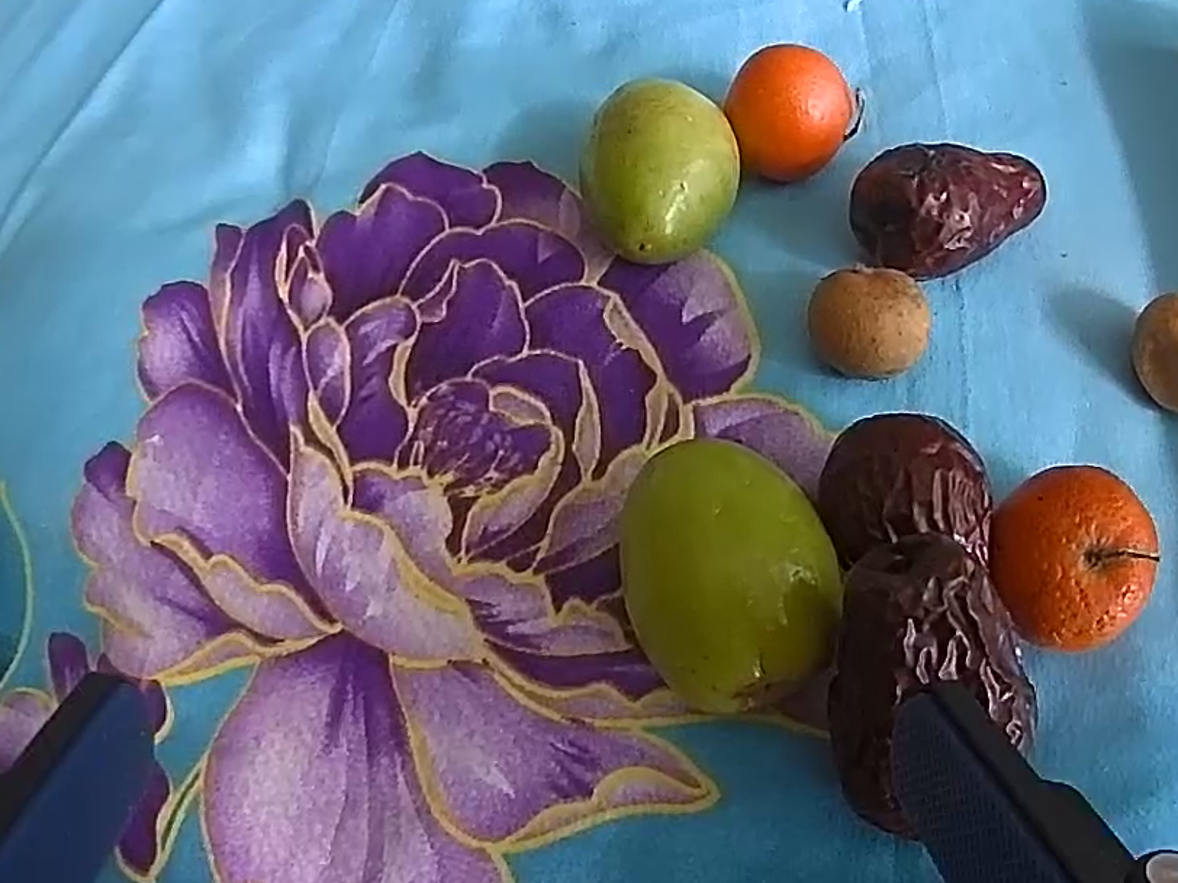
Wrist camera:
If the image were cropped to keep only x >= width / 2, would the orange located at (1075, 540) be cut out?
no
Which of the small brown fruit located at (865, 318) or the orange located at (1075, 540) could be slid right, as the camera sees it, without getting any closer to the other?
the orange
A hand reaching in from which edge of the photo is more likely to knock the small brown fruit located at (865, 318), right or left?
right
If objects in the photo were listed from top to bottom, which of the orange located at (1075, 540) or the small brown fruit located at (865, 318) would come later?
the orange
